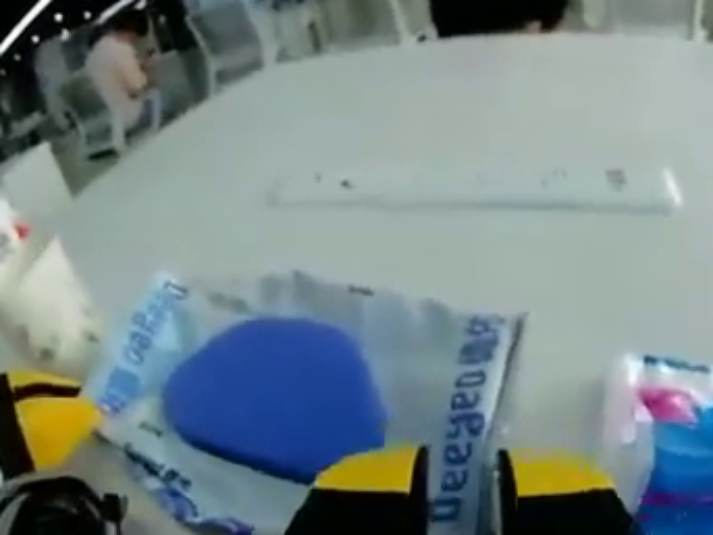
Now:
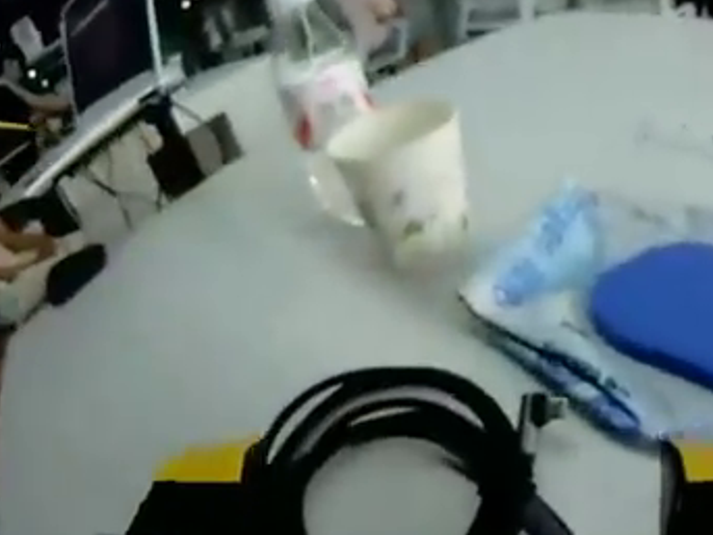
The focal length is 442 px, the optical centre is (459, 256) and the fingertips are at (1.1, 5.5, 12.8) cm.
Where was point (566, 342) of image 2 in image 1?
[141, 442]
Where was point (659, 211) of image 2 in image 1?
[236, 290]
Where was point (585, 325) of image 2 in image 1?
[161, 423]
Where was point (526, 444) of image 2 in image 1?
out of view
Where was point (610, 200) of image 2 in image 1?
[197, 290]
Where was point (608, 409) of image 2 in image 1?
[170, 499]
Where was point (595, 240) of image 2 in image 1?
[184, 334]
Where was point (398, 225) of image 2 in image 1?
[35, 355]
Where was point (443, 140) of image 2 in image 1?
[48, 270]
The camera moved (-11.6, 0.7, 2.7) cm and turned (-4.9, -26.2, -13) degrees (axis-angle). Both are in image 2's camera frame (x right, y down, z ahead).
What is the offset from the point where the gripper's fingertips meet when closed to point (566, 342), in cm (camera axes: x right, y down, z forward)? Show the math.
Match in image 1: (141, 442)
Lens distortion: too large to triangulate
Depth by eye ≈ 17.2 cm
Right of the camera = (x - centre x) * depth / focal length = (566 - 459) * 17.2 / 442 = 4.2 cm
Down from the camera = (y - centre y) * depth / focal length = (342 - 256) * 17.2 / 442 = 3.3 cm
From the fingertips = (right, down, depth) - fingertips = (4.2, 3.3, 17.2) - (1.1, 5.5, 12.8) = (3.1, -2.2, 4.4) cm
If I closed now, would that point be between the fingertips? no
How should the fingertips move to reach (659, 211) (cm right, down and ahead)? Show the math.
Match in image 1: (236, 290)
Lens distortion: too large to triangulate
Depth by eye ≈ 22.2 cm
Right of the camera ≈ 10.9 cm
Down from the camera ≈ -2.5 cm
From the fingertips = (right, down, depth) - fingertips = (10.9, -2.5, 22.2) - (1.1, 5.5, 12.8) = (9.8, -8.0, 9.4) cm
If I closed now, would that point be between the fingertips? no
